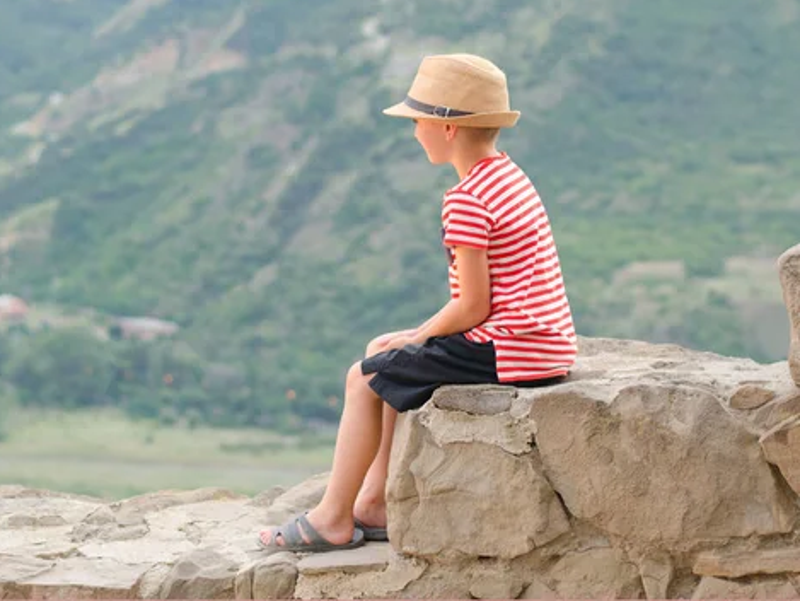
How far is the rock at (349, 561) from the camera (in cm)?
423.4
